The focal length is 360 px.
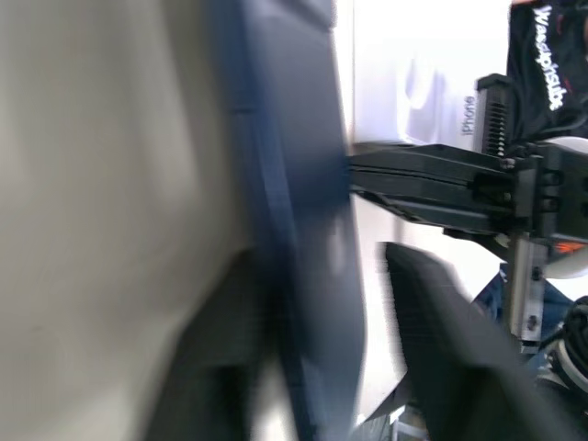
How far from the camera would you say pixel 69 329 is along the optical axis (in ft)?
0.223

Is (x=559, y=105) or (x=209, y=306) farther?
(x=559, y=105)

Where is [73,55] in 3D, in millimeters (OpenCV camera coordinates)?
(-39, -30, 63)

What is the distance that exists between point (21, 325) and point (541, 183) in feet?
0.534

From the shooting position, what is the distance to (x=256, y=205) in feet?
0.247

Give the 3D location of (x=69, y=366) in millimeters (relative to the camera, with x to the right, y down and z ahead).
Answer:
(-44, 28, 69)

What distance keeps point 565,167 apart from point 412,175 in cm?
5.7

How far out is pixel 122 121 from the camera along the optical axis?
71 millimetres

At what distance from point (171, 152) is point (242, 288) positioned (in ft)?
0.112

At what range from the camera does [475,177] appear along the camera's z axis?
0.469 feet

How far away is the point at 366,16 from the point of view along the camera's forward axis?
146 millimetres

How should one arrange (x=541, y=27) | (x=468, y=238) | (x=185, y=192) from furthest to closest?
(x=541, y=27)
(x=468, y=238)
(x=185, y=192)

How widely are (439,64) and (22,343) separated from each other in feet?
0.805

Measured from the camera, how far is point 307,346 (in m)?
0.081

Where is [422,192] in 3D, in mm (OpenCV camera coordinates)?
(49, -12, 137)

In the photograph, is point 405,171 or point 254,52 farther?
point 405,171

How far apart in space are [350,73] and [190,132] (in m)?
0.085

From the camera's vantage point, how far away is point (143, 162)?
7.5 centimetres

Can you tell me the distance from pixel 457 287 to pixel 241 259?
45 mm

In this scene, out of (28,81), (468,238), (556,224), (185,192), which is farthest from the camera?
(468,238)

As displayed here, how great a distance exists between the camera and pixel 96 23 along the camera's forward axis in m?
0.066

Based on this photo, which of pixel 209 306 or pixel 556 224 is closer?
pixel 209 306

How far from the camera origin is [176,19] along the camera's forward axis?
0.077m
